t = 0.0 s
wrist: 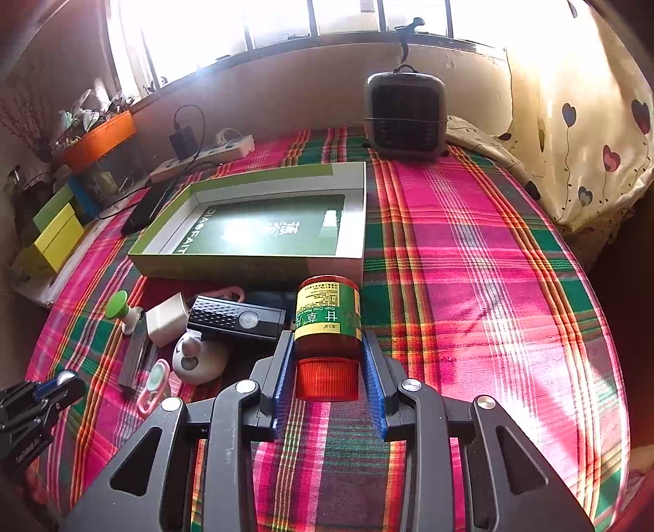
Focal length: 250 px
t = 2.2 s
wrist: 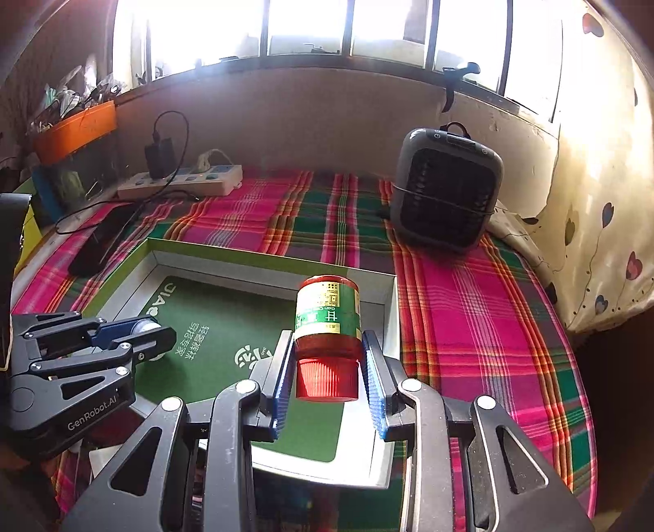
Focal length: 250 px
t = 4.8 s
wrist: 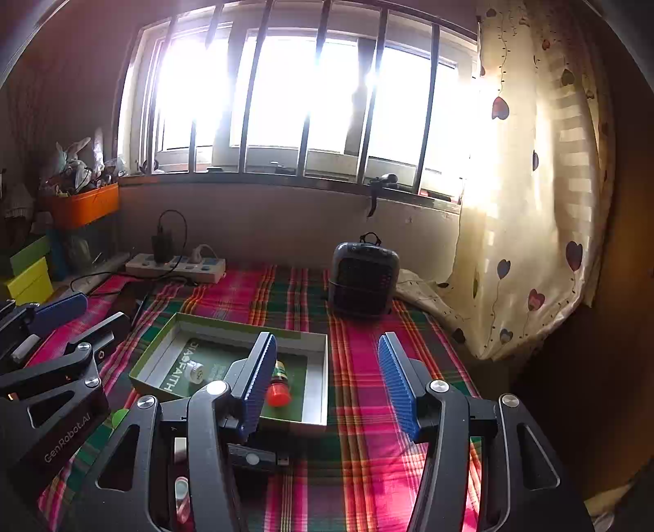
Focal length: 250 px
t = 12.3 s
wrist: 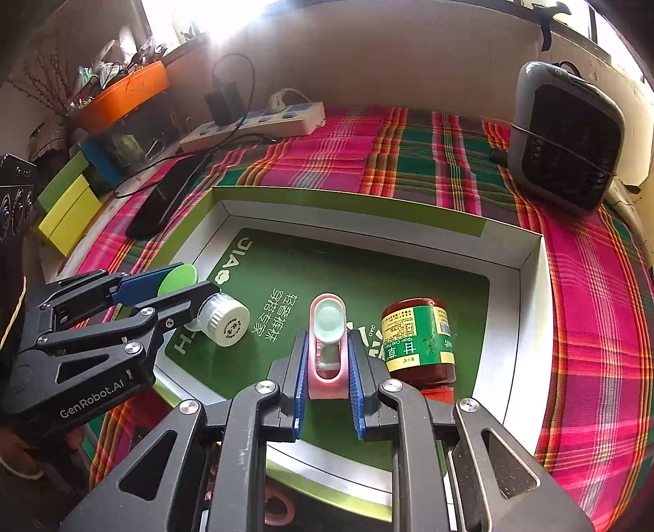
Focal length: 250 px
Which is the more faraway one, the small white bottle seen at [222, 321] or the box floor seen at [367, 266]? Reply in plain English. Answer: Ranking the small white bottle seen at [222, 321] and the box floor seen at [367, 266] by depth, the farther comes out as the box floor.
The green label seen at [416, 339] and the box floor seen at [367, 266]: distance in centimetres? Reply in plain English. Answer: Going straight from the green label seen at [416, 339] to the box floor seen at [367, 266] covers 7.0 centimetres.
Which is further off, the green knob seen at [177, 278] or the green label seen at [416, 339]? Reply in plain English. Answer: Measured from the camera, the farther of the green knob seen at [177, 278] and the green label seen at [416, 339] is the green knob.
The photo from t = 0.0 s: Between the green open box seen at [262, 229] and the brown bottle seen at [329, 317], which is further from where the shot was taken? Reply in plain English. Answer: Between the green open box seen at [262, 229] and the brown bottle seen at [329, 317], the one that lies farther from the camera is the green open box.
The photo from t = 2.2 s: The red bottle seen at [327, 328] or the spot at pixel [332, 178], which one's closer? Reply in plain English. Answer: For the spot at pixel [332, 178] versus the red bottle seen at [327, 328], closer to the camera is the red bottle seen at [327, 328].
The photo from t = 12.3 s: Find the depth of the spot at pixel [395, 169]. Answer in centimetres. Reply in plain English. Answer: By my estimate, the spot at pixel [395, 169] is 21.6 centimetres from the camera.
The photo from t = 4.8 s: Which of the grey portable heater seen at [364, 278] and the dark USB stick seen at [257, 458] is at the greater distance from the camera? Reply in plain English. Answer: Comparing how far the grey portable heater seen at [364, 278] and the dark USB stick seen at [257, 458] are from the camera, the farther is the grey portable heater.
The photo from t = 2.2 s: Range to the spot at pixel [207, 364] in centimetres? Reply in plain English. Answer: The spot at pixel [207, 364] appears at a camera distance of 15.8 centimetres.
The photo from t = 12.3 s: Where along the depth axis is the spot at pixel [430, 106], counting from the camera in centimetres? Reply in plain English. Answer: The distance from the camera to the spot at pixel [430, 106] is 29.6 centimetres.
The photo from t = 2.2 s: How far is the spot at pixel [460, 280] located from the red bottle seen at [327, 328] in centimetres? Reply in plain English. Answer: The red bottle seen at [327, 328] lies at a distance from the spot at pixel [460, 280] of about 20.3 centimetres.
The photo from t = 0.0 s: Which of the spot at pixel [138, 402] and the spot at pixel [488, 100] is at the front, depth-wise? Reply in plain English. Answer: Comparing how far the spot at pixel [138, 402] and the spot at pixel [488, 100] are from the camera, the nearer is the spot at pixel [138, 402].
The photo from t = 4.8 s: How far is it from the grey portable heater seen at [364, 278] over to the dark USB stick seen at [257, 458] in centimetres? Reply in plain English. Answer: The distance of the grey portable heater seen at [364, 278] from the dark USB stick seen at [257, 458] is about 32.2 centimetres.
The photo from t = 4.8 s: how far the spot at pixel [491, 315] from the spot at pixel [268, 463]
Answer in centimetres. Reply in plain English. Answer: From the spot at pixel [491, 315] to the spot at pixel [268, 463] it is 52.8 centimetres.
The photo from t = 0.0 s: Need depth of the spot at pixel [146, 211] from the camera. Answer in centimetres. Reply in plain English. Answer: The spot at pixel [146, 211] has a depth from the camera of 33.7 centimetres.
